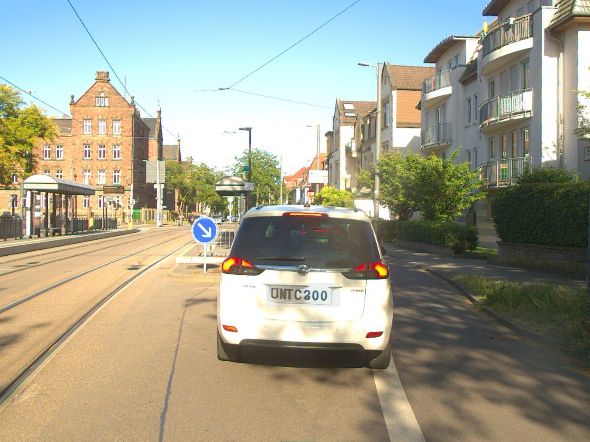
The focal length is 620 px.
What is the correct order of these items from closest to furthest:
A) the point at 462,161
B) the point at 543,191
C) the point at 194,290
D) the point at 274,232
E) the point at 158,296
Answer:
the point at 274,232, the point at 158,296, the point at 194,290, the point at 543,191, the point at 462,161

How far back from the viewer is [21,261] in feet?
66.1

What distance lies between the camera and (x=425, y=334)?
8.39 metres

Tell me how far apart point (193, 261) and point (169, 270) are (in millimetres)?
1176

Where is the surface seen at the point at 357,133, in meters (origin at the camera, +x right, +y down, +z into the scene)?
(6.67, -9.02, 66.41)

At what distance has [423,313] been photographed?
10.4 meters

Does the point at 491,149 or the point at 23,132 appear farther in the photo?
the point at 23,132

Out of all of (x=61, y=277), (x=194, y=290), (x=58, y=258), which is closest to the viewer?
(x=194, y=290)

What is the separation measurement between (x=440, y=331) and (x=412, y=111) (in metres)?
43.2

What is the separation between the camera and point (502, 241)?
63.2 feet

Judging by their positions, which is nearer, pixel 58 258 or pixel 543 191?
pixel 543 191

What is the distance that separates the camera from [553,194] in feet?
53.1

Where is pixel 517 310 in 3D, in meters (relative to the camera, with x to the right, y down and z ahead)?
(3.58, 1.37, 10.03)

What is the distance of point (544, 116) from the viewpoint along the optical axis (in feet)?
82.7

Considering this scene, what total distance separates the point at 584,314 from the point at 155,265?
44.5 feet

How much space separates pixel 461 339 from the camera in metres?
8.26

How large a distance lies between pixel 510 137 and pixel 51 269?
20.6 m

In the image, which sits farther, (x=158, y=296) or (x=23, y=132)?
(x=23, y=132)

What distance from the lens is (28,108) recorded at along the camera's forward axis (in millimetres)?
56848

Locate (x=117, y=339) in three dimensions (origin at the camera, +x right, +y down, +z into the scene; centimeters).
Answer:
(-221, 141, 763)

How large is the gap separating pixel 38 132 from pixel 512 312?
5482cm

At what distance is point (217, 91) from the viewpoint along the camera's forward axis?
68.9 feet

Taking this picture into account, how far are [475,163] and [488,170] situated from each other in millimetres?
5324
